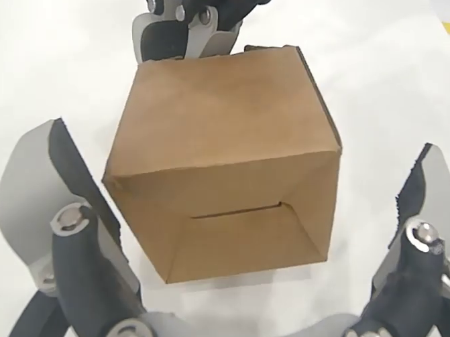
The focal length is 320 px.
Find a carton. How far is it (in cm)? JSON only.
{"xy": [226, 147], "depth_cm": 11.7}
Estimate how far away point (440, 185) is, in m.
0.098
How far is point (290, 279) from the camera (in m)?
0.195
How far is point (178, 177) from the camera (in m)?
0.115
